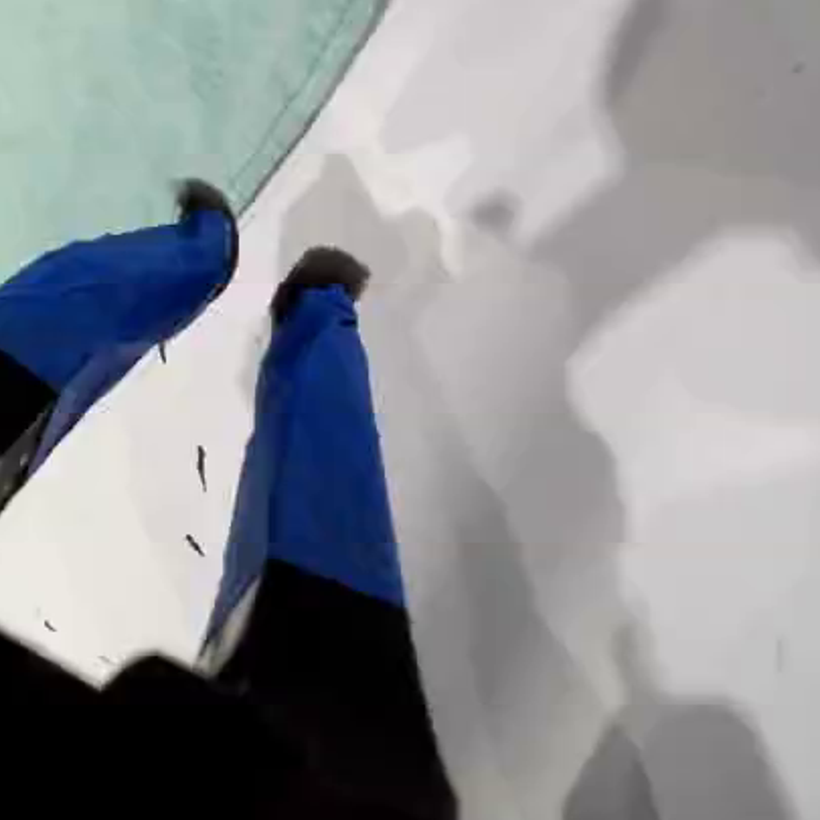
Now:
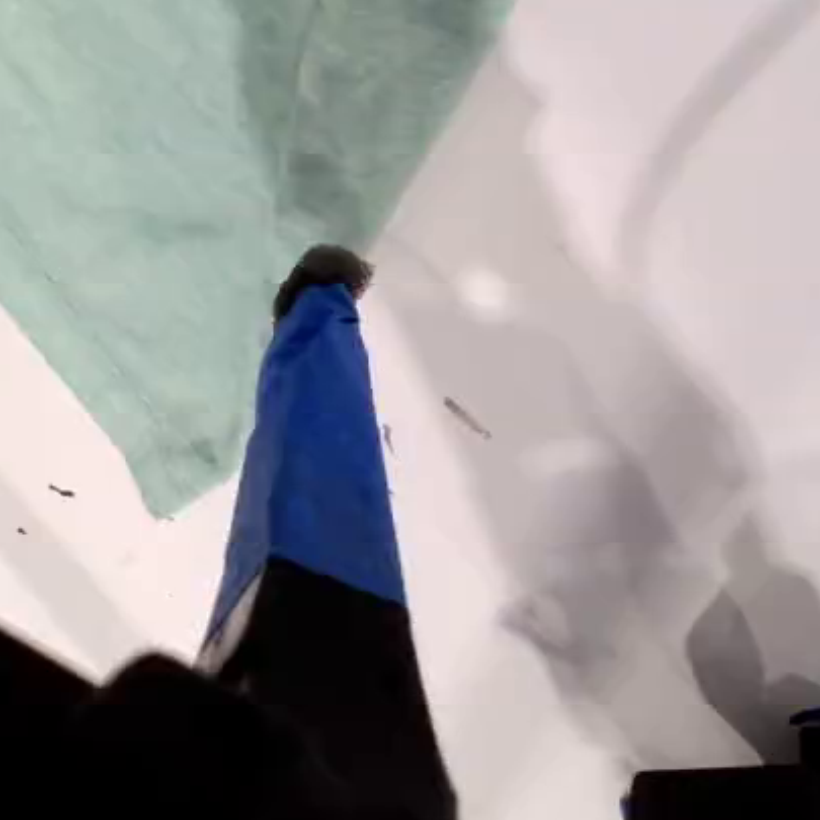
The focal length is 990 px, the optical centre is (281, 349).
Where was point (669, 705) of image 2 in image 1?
out of view
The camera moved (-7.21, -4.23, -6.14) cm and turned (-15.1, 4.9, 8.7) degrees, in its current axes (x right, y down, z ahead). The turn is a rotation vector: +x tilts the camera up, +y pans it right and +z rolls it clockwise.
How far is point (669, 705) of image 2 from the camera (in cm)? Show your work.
Same point in image 1: out of view, so can't triangulate
Estimated depth ~ 27.5 cm
